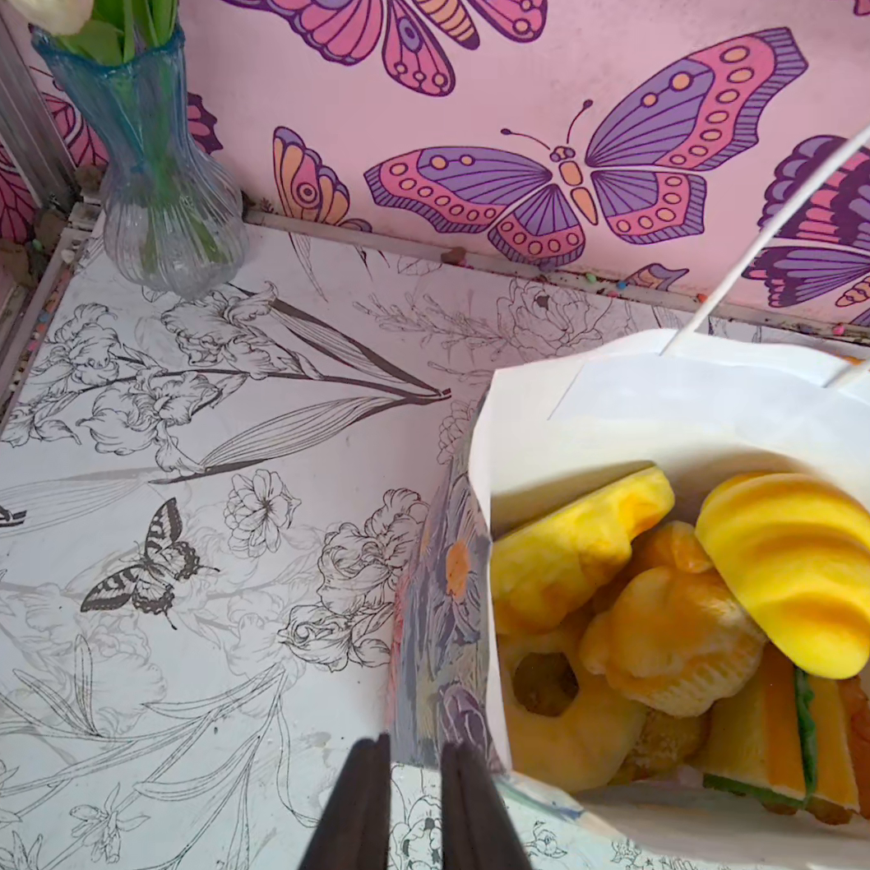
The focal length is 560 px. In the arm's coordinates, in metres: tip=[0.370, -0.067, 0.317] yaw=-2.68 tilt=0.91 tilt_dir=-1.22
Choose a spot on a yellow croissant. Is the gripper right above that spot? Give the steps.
Yellow croissant: pixel (792, 571)
Where the gripper would land: (426, 771)
Gap right in the image ≈ 0.143 m
Gap up in the image ≈ 0.053 m
Image right, in the arm's axes = (cos(yaw), sin(yaw)) = (cos(-2.68), sin(-2.68)) = (-0.895, -0.445)
Image up, in the arm's axes = (-sin(yaw), cos(yaw)) = (0.445, -0.895)
Move = gap right · image right + gap up · image up = 0.143 · (-0.895, -0.445) + 0.053 · (0.445, -0.895) = (-0.104, -0.111) m
Target = tip + move = (0.370, -0.067) + (-0.104, -0.111) = (0.266, -0.178) m
Distance to move = √((-0.104)² + (-0.111)²) = 0.152 m
Lined up (within 0.02 m)? 0.152 ≥ 0.02, so no
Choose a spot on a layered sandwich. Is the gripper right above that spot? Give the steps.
Layered sandwich: pixel (792, 736)
Where the gripper would land: (426, 771)
Gap right in the image ≈ 0.167 m
Gap up in the image ≈ 0.003 m
Image right, in the arm's axes = (cos(yaw), sin(yaw)) = (cos(-2.68), sin(-2.68)) = (-0.895, -0.445)
Image up, in the arm's axes = (-sin(yaw), cos(yaw)) = (0.445, -0.895)
Move = gap right · image right + gap up · image up = 0.167 · (-0.895, -0.445) + 0.003 · (0.445, -0.895) = (-0.148, -0.077) m
Target = tip + move = (0.370, -0.067) + (-0.148, -0.077) = (0.222, -0.144) m
Distance to move = √((-0.148)² + (-0.077)²) = 0.167 m
Lined up (within 0.02 m)? 0.167 ≥ 0.02, so no
